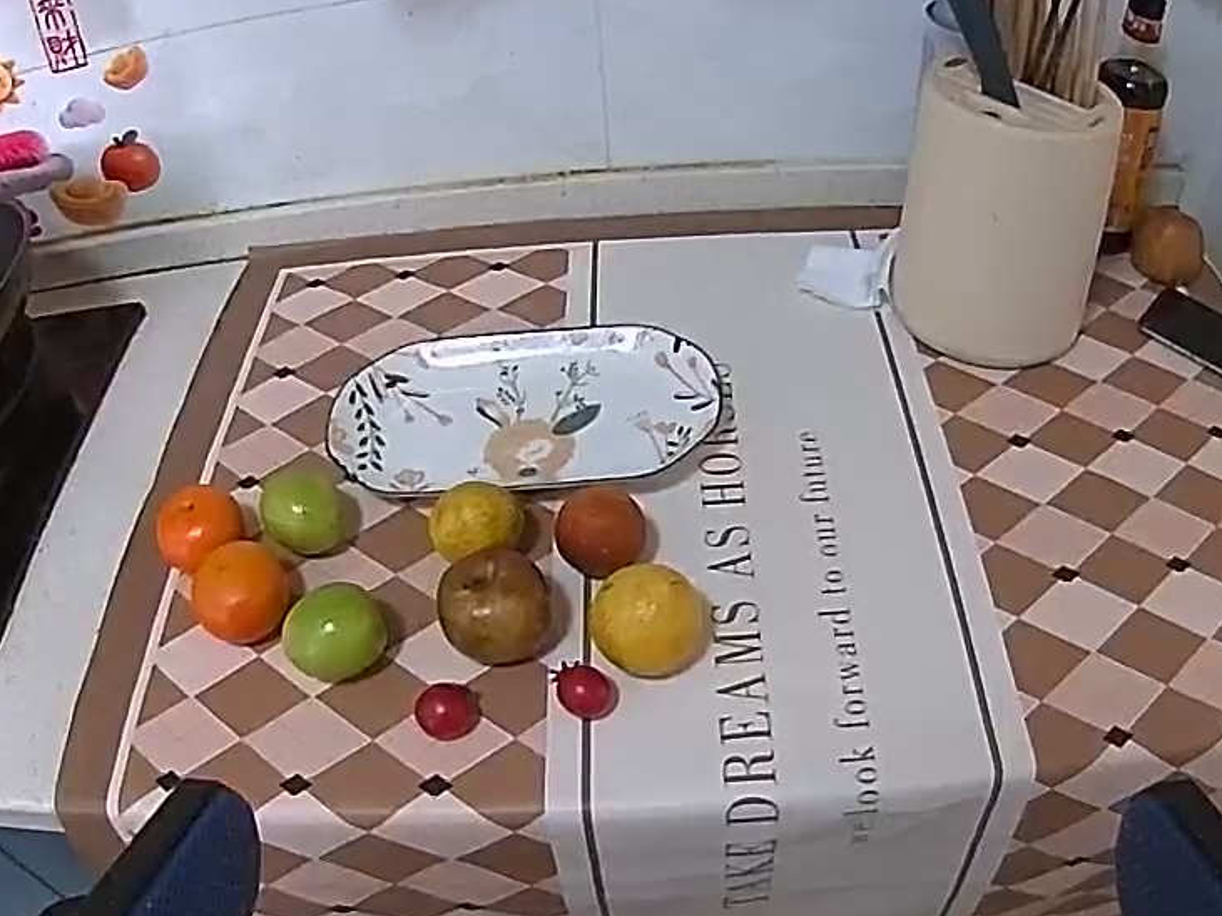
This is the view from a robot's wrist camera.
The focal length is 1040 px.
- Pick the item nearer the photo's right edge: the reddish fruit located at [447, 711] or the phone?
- the phone
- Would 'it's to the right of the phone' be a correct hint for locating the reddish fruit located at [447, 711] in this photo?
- no
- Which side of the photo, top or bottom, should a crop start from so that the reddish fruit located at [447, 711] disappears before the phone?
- bottom
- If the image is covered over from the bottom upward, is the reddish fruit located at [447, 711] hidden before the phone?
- yes
